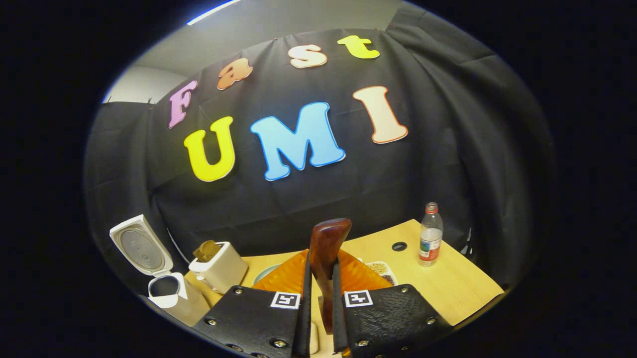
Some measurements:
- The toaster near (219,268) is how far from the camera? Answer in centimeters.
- That's 37.9 cm.
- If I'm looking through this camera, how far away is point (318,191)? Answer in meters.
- 0.649 m.
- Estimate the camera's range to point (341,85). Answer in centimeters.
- That's 58.8 cm.
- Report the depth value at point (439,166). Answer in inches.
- 21.8 in.
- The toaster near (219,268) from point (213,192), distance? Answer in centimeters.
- 42.8 cm
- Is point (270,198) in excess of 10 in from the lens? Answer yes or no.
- yes
